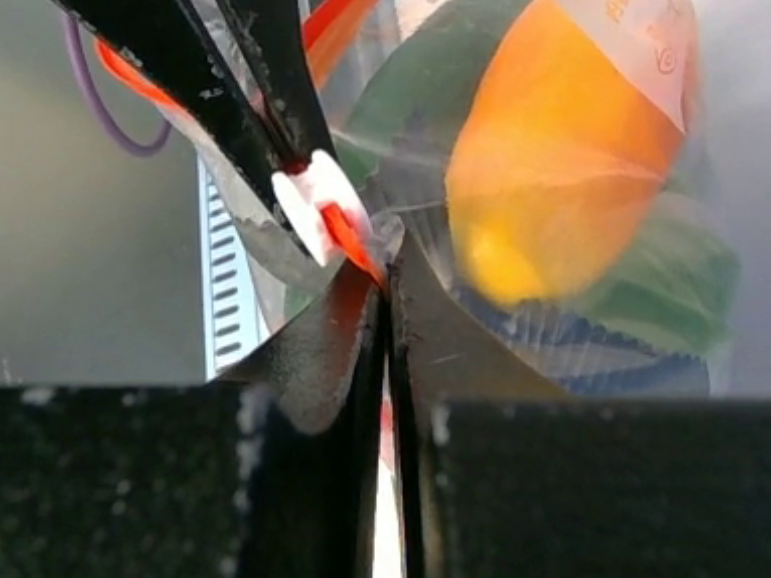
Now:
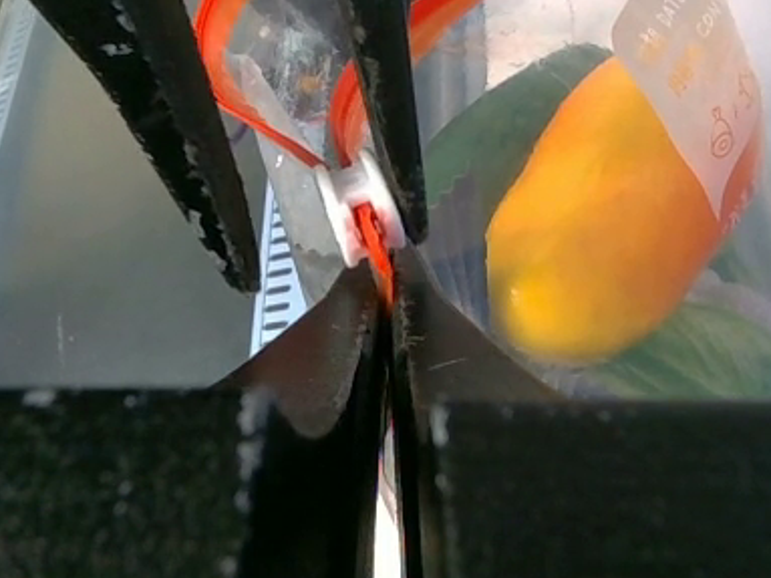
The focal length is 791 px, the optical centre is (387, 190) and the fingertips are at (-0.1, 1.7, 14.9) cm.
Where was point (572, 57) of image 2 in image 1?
out of view
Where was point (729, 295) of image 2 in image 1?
[675, 206]
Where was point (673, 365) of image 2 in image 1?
[633, 281]
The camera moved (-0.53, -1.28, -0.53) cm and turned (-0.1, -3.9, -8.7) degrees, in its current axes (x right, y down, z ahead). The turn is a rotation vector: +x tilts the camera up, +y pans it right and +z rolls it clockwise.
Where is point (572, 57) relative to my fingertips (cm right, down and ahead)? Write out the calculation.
In image 1: out of view, so can't triangulate
Depth ~ 21.2 cm
Right of the camera = (x - centre x) * depth / focal length = (572 - 387) * 21.2 / 791 = 5.0 cm
Down from the camera = (y - centre y) * depth / focal length = (57 - 190) * 21.2 / 791 = -3.6 cm
From the fingertips = (right, down, depth) - fingertips = (5.0, -3.6, 21.2) - (-0.1, 1.7, 14.9) = (5.1, -5.3, 6.3) cm
Between the fingers? no
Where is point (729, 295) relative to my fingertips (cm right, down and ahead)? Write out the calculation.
In image 1: (675, 206)
Lens distortion: small
With the camera's turn undone = (675, 206) rotated by (0.1, 3.9, 8.7) degrees = (732, 254)
Shift in y = 254 - 295 = -41 px
Pixels from centre = 254 - 190 = 64 px
Depth = (focal length * move down - pixels from centre * move ahead) / shift = (791 * (-1.28) - 64 * (-0.53)) / (-41) = (-1012.48 - (-33.92)) / (-41) = -978.56 / (-41) = 23.9 cm
Right of the camera = (x - centre x) * depth / focal length = (729 - 387) * 23.9 / 791 = 10.3 cm
Down from the camera = (y - centre y) * depth / focal length = (295 - 190) * 23.9 / 791 = 3.2 cm
From the fingertips = (right, down, depth) - fingertips = (10.3, 3.2, 23.9) - (-0.1, 1.7, 14.9) = (10.4, 1.5, 9.0) cm
Between the fingers? no
